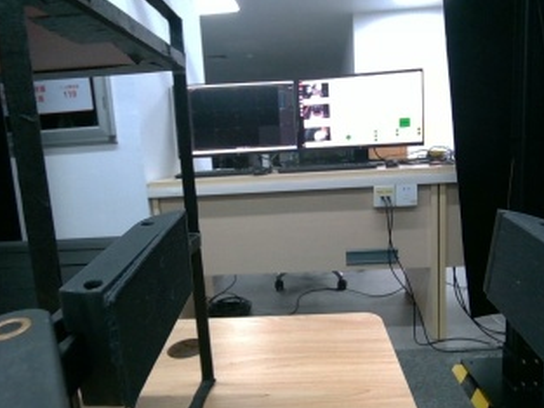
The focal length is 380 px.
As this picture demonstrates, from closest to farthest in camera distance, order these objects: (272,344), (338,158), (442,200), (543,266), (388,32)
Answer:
(543,266) < (272,344) < (442,200) < (338,158) < (388,32)

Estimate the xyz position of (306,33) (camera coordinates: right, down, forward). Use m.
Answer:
(0.288, -1.390, 3.063)

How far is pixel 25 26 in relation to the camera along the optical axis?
0.146 meters

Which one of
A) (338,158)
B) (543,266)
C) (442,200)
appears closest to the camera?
(543,266)

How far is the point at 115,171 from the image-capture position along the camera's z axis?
1.381m

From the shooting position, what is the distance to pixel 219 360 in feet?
1.251

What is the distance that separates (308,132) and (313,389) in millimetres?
1292

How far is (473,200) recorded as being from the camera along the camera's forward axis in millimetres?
964

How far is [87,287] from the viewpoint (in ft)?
0.234

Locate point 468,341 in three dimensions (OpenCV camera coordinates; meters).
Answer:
(0.721, 0.505, 1.322)

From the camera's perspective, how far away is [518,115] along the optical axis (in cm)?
88.2

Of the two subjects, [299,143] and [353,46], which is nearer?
[299,143]

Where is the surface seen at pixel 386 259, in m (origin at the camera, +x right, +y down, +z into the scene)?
(0.399, 0.193, 1.280)

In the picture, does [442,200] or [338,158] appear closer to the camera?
[442,200]

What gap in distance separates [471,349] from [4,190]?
159.7 cm

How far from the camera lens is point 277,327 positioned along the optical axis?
17.15 inches

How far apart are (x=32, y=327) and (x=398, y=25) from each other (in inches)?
125.89

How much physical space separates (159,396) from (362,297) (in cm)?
157.2

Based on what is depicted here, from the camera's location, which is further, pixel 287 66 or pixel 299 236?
pixel 287 66

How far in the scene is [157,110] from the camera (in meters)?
1.469

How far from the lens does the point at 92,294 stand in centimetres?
6.7

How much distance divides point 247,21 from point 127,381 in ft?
10.953

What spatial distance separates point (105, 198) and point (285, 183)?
2.156 feet
